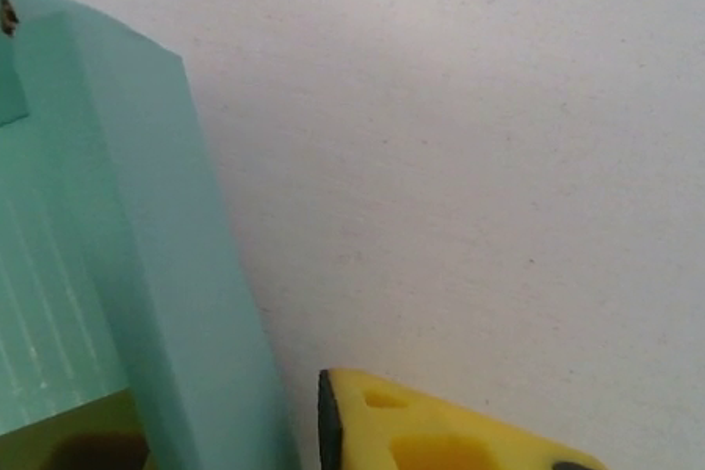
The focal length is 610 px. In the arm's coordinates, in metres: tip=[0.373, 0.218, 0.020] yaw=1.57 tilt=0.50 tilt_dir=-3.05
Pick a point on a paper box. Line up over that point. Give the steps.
Paper box: pixel (0, 248)
Going straight down, the gripper lands at: (276, 405)
Gap right in the picture: about -0.046 m
Gap up in the picture: about 0.024 m
Picture right, in the arm's axes = (cos(yaw), sin(yaw)) = (cos(1.57), sin(1.57)) = (0.001, 1.000)
Picture up, in the arm's axes = (-sin(yaw), cos(yaw)) = (-1.000, 0.001)
Move = gap right * picture right + gap up * picture up = -0.046 * (0.001, 1.000) + 0.024 * (-1.000, 0.001) = (-0.024, -0.046) m
Goal = tip + move = (0.373, 0.218) + (-0.024, -0.046) = (0.349, 0.172) m
Distance to move = sqrt((-0.024)^2 + (-0.046)^2) = 0.052 m
Lined up before moving (within 0.02 m)? 0.052 >= 0.02, so no
